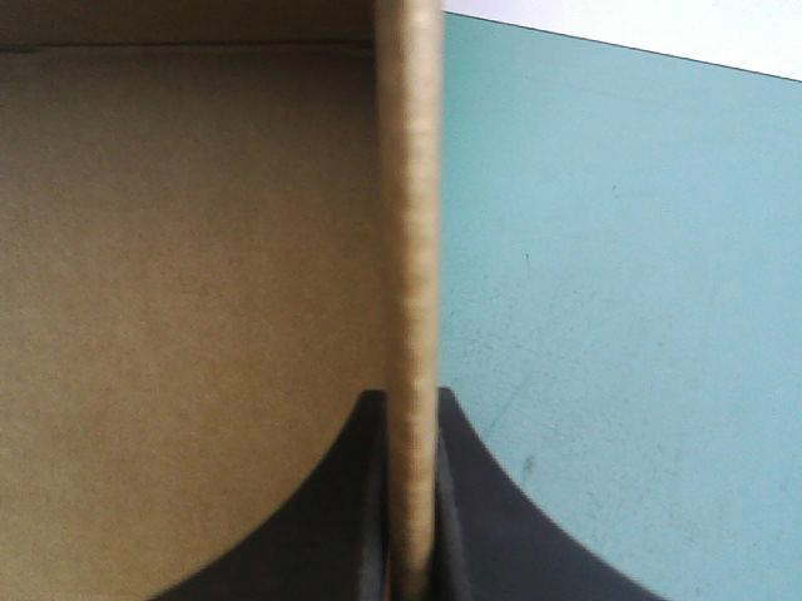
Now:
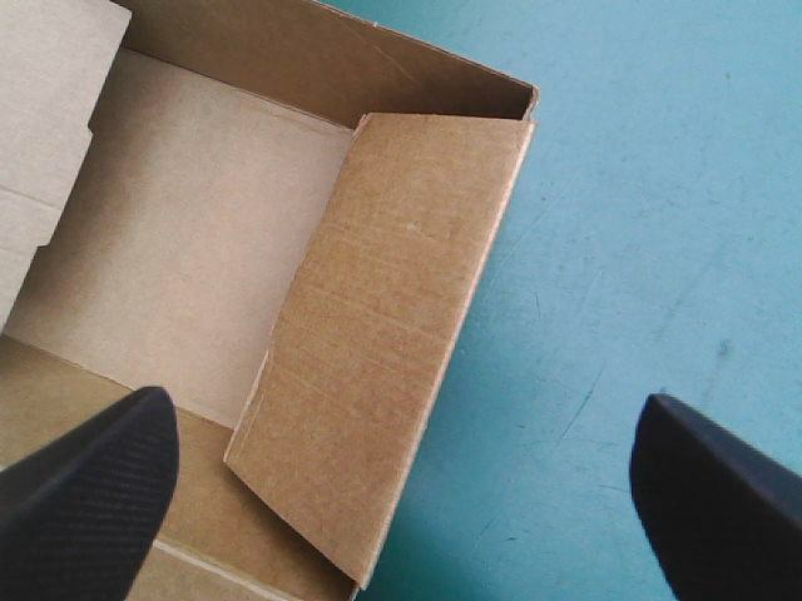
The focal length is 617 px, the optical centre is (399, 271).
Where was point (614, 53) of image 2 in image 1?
[447, 242]
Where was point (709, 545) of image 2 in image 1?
on the gripper
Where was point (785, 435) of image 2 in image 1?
[578, 536]
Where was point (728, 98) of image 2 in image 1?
[527, 273]
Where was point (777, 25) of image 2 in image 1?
[561, 224]
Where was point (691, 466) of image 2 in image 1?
on the gripper
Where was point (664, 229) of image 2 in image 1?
[481, 367]
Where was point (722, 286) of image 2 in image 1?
[525, 411]
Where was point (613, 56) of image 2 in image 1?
[446, 244]
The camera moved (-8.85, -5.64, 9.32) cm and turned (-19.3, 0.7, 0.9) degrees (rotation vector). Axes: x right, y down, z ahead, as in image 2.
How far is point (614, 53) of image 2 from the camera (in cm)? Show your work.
Match in image 1: (447, 242)
Lens distortion: small
With the camera's turn undone = (447, 242) rotated by (19.3, -0.7, -0.9) degrees = (441, 21)
Disparity in x = 441 - 614 = -173 px
Pixels from centre = 441 - 399 = 42 px
Depth = (focal length * move right - pixels from centre * move ahead) / disparity = (617 * (-8.85) - 42 * 9.32) / (-173) = (-5460.45 - 391.44) / (-173) = -5851.89 / (-173) = 33.8 cm
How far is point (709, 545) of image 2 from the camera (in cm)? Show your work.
Match in image 1: it moves with the camera, so can't triangulate
Depth by eye ≈ 9.6 cm
